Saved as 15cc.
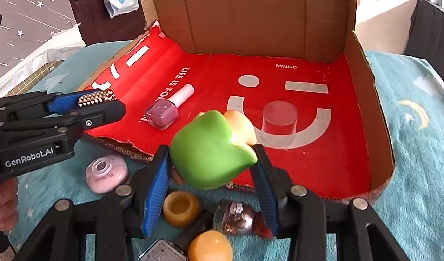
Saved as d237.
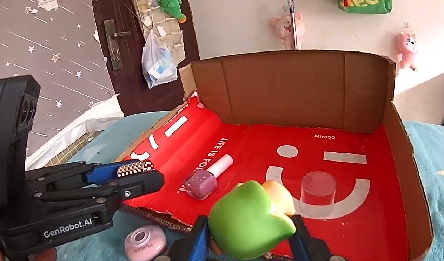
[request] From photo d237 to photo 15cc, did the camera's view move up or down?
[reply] down
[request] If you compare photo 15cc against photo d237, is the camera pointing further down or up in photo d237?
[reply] up
